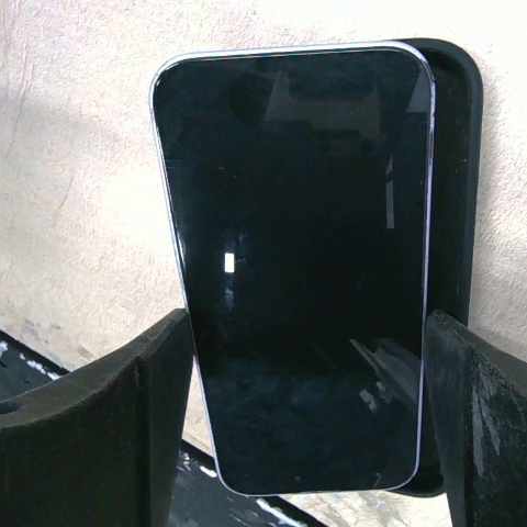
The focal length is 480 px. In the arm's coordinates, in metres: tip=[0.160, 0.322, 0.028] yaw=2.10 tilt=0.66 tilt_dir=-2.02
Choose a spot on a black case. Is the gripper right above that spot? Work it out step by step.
Black case: at (459, 165)
Spot straight below the gripper: (310, 320)
Offset right in the picture ≈ 0.039 m
Offset up in the picture ≈ 0.048 m
Picture right, in the arm's axes = (cos(yaw), sin(yaw)) = (cos(2.10), sin(2.10)) = (-0.505, 0.863)
Picture up, in the arm's axes = (-sin(yaw), cos(yaw)) = (-0.863, -0.505)
Move = offset right × picture right + offset up × picture up = 0.039 × (-0.505, 0.863) + 0.048 × (-0.863, -0.505) = (-0.061, 0.009) m
Target = tip + move = (0.160, 0.322) + (-0.061, 0.009) = (0.099, 0.331) m
Length of the move = √((-0.061)² + 0.009²) = 0.062 m
Lined up (within 0.02 m)? 0.062 ≥ 0.02, so no
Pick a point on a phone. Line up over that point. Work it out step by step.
Phone: at (302, 253)
Spot straight below the gripper: (310, 320)
Offset right in the picture ≈ 0.000 m
Offset up in the picture ≈ 0.024 m
Picture right, in the arm's axes = (cos(yaw), sin(yaw)) = (cos(2.10), sin(2.10)) = (-0.505, 0.863)
Picture up, in the arm's axes = (-sin(yaw), cos(yaw)) = (-0.863, -0.505)
Move = offset right × picture right + offset up × picture up = 0.000 × (-0.505, 0.863) + 0.024 × (-0.863, -0.505) = (-0.021, -0.012) m
Target = tip + move = (0.160, 0.322) + (-0.021, -0.012) = (0.139, 0.310) m
Length of the move = √((-0.021)² + (-0.012)²) = 0.024 m
Lined up already (within 0.02 m)? 0.024 ≥ 0.02, so no
